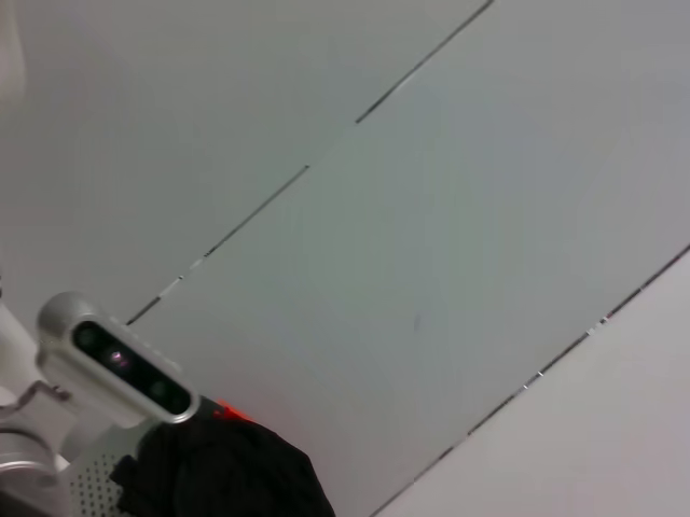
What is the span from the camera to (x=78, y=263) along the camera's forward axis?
784mm

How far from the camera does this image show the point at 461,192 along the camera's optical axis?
816 millimetres

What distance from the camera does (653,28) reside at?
78.7 cm

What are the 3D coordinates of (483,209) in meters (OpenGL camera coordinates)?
(0.165, 0.064, -0.825)

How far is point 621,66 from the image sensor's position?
0.794 meters

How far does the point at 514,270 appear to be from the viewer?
33.54 inches

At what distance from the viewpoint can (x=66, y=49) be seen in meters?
0.726

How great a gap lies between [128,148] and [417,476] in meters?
0.569

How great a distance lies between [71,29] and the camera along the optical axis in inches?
28.43

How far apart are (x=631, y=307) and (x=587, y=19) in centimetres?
36.0

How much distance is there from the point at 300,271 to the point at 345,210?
96 mm

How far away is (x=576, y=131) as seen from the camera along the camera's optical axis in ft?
2.655

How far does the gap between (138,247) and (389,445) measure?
1.388 feet

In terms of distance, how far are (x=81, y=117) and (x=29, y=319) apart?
25.1cm

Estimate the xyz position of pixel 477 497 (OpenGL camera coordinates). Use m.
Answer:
(0.154, -0.293, -0.812)

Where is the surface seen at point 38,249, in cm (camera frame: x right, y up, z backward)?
(-36.9, 1.3, -77.5)

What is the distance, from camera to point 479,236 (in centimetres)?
83.4

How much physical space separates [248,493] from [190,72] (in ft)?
1.514

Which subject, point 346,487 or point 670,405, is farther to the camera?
point 346,487
